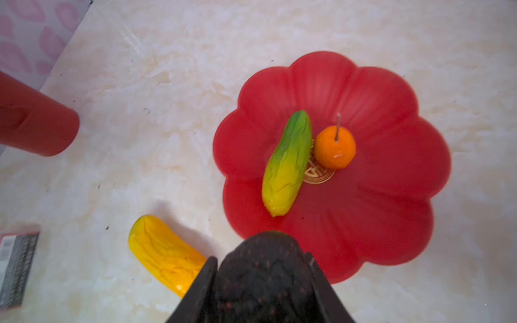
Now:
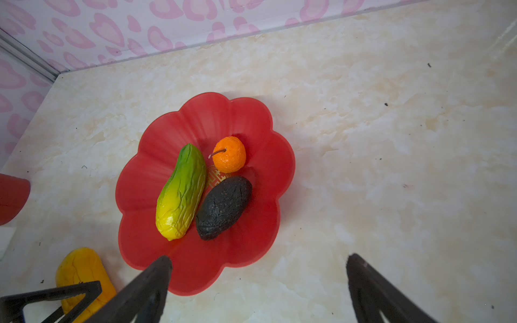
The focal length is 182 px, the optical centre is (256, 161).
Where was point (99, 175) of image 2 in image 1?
[167, 123]
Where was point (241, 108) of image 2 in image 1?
[370, 80]
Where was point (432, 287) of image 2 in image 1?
out of view
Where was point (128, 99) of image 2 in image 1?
[198, 39]
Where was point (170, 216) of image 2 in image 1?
[287, 190]
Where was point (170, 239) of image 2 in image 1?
[274, 214]
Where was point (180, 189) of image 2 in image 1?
[299, 162]
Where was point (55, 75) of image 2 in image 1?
out of view
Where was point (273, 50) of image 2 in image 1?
[389, 15]
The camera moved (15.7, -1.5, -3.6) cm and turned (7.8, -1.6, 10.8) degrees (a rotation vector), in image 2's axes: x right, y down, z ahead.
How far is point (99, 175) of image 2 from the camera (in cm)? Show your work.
Match in image 1: (167, 123)
Lens distortion: small
With the camera's turn undone = (167, 123) rotated by (-7.8, 1.6, -10.8) degrees = (171, 165)
Disparity in x = 171 - 99 = 72 px
Pixels from centre = 171 - 256 = -85 px
Depth = (focal length * move right - pixels from centre * move ahead) / disparity = (182 * 15.7 - (-85) * (-3.6)) / 72 = (2857.4 - 306) / 72 = 2551.4 / 72 = 35.4 cm
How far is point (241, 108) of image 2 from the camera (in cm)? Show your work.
Match in image 1: (370, 80)
Lens distortion: small, but non-square pixels can throw off triangulation
Depth ~ 27.6 cm
